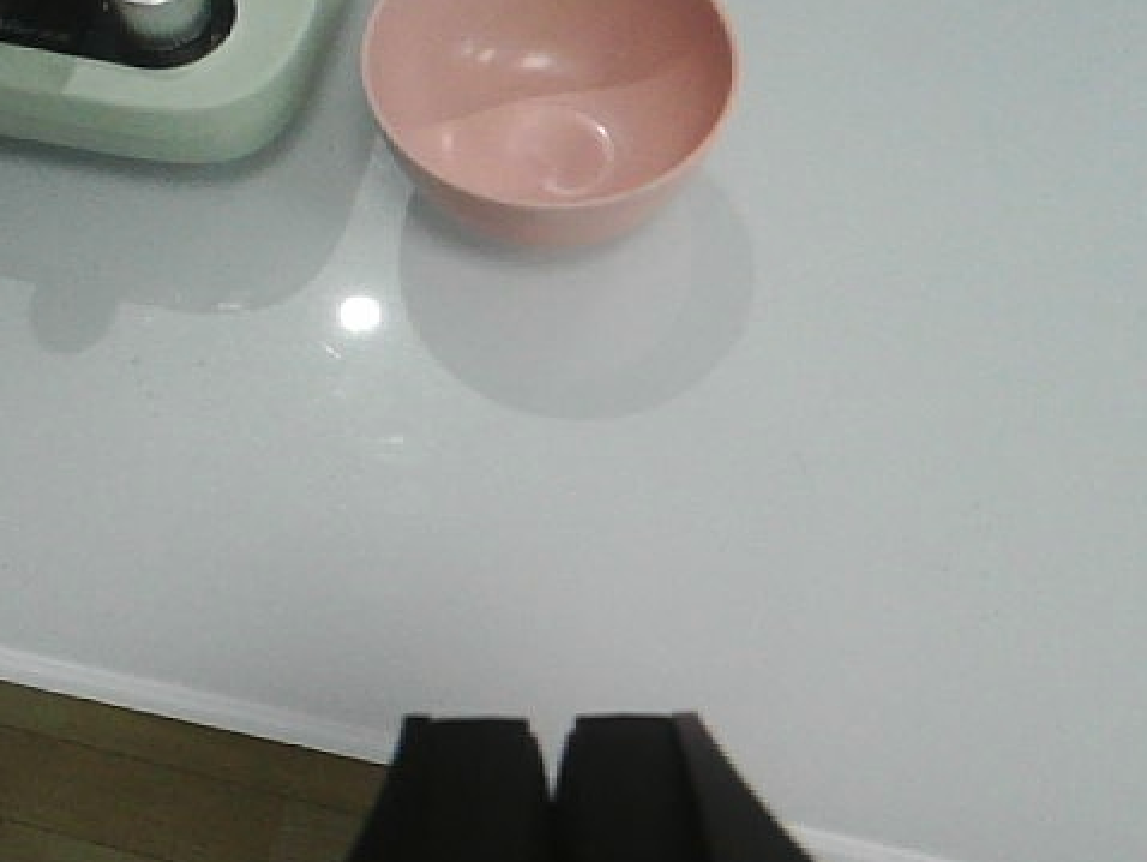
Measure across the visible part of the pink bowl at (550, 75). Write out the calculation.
True size ≈ 12.7 cm
Edges: (368, 91), (730, 91)
Size in the image = 730 − 368 = 362 px
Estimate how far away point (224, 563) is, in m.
0.40
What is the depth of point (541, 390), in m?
0.43
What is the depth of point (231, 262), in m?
0.45
